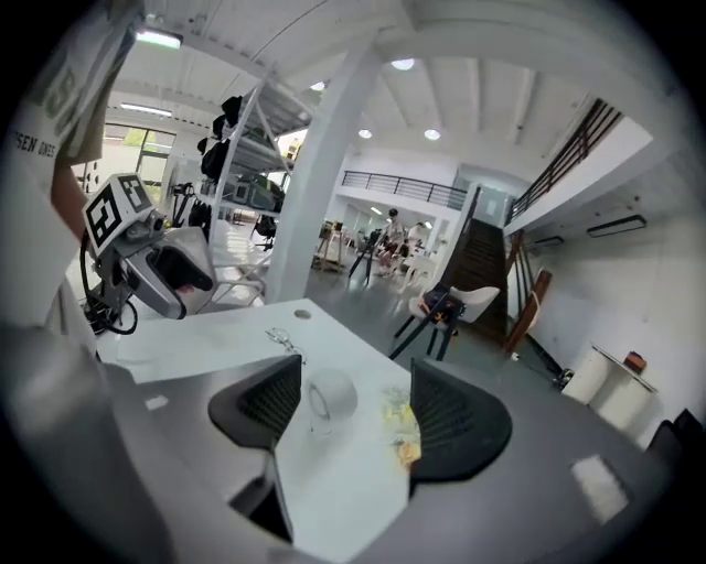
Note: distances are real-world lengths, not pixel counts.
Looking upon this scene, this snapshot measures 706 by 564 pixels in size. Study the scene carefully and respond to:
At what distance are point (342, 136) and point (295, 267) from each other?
1028mm

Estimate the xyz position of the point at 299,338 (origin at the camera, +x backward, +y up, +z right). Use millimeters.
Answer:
(-425, -169, -160)

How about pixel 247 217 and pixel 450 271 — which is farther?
pixel 247 217

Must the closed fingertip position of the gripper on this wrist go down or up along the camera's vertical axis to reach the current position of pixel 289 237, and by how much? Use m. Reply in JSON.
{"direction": "up", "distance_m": 0.326}

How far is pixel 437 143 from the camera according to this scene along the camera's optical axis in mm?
4830

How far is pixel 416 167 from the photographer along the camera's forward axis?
17.984ft

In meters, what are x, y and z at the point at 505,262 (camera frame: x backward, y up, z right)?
(-3.269, 0.357, 3.626)

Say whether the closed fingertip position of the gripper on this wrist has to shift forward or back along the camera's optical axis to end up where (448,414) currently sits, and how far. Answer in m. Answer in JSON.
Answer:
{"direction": "back", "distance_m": 0.052}

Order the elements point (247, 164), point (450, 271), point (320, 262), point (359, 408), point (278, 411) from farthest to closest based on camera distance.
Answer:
point (320, 262), point (450, 271), point (247, 164), point (359, 408), point (278, 411)

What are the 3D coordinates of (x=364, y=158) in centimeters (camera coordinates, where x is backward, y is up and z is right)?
(-631.2, 519.8, 29.2)

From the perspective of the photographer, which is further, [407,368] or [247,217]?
[247,217]

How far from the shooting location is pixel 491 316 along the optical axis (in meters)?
2.46

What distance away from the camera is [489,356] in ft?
5.33

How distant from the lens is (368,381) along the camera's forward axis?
361 millimetres

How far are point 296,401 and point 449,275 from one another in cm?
264.6

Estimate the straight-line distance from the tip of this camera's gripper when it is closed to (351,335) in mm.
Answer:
440

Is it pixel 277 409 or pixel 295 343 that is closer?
pixel 277 409

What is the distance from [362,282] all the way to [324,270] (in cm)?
67.9

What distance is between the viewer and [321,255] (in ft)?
8.39

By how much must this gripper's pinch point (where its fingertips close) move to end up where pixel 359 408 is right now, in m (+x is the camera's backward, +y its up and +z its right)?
(-0.178, -0.213, 0.009)

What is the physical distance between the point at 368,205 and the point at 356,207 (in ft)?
1.71

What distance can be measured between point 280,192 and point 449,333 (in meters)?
1.50

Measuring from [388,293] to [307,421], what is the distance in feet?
8.53

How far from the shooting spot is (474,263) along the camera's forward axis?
11.293 feet

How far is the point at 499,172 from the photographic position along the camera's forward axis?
435.2 cm

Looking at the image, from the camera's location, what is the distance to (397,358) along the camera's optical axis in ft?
4.04

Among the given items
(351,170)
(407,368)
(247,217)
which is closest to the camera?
(407,368)
